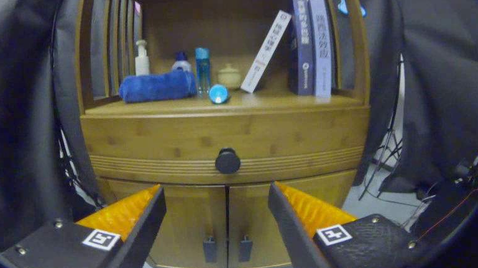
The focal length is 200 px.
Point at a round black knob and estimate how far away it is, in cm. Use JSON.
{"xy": [227, 160], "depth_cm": 31.4}
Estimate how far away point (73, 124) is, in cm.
65.3
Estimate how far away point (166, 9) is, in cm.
62.5
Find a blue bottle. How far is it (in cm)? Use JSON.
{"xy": [202, 52], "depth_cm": 57.6}
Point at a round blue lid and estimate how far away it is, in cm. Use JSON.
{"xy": [219, 94], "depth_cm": 35.9}
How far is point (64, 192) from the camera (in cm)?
56.5
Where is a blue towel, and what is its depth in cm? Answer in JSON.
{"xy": [170, 86], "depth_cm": 44.4}
